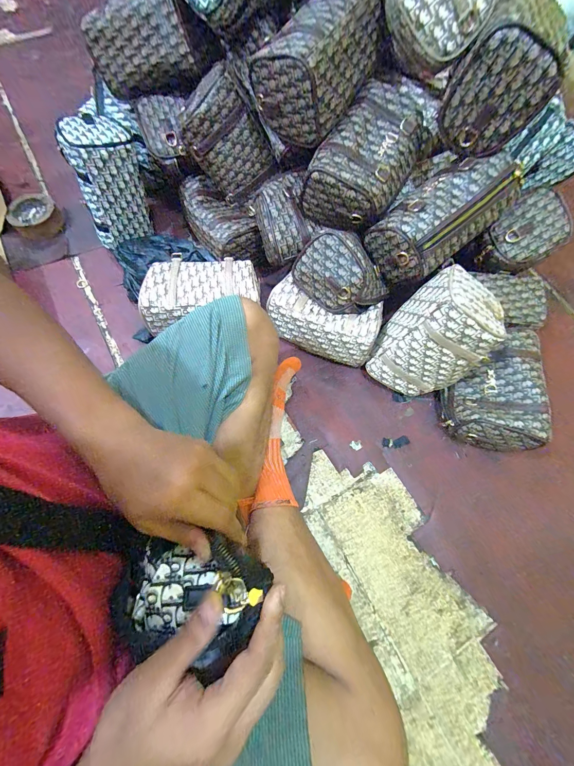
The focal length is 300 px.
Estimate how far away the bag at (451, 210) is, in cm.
50.3
